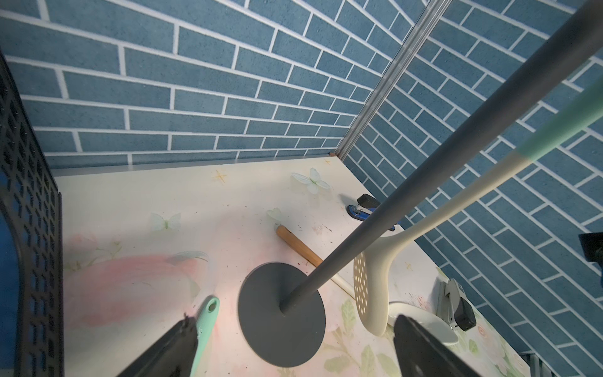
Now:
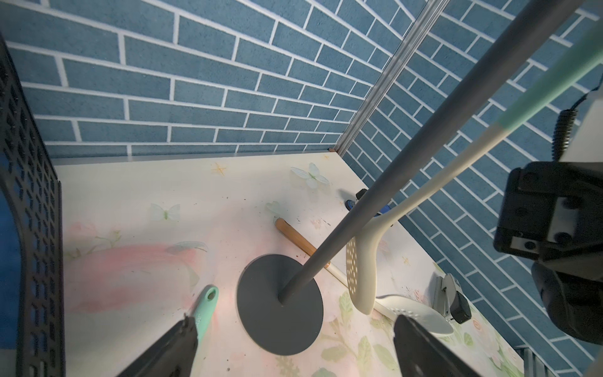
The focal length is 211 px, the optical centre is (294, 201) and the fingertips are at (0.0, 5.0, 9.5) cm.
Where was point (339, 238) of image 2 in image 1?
[348, 251]
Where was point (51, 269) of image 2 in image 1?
[51, 284]
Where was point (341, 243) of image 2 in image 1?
[350, 256]
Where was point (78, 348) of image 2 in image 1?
[78, 364]
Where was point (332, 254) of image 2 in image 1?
[339, 267]
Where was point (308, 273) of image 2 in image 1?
[312, 284]
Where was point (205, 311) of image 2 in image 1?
[206, 323]
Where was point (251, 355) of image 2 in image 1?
[253, 368]
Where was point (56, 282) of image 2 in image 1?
[55, 297]
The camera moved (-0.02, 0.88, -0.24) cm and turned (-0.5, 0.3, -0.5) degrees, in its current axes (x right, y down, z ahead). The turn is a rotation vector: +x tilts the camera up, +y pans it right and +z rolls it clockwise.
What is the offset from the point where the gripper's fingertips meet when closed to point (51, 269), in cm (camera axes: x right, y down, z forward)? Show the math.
Same point in image 1: (51, 284)
Lens distortion: small, but non-square pixels can throw off triangulation
Depth ≈ 20.6 cm
Right of the camera ≈ -23.8 cm
Down from the camera ≈ 6.1 cm
Offset = (right, down, depth) - fingertips = (-23.8, 6.1, 20.6) - (0.0, 5.0, 9.5) = (-23.8, 1.1, 11.1) cm
Is that point where the fingertips would close? no
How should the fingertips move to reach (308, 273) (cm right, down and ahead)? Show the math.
Same point in image 1: (312, 284)
Lens distortion: small
With the camera's turn undone = (312, 284) rotated by (0.5, -0.3, 0.5) degrees = (310, 282)
Parallax in y = 282 - 273 = 9 px, too small to triangulate
Depth ≈ 26.2 cm
Right of the camera ≈ 1.7 cm
Down from the camera ≈ 8.4 cm
Offset = (right, down, depth) - fingertips = (1.7, 8.4, 26.2) - (0.0, 5.0, 9.5) = (1.7, 3.4, 16.7) cm
Is that point where the fingertips would close? no
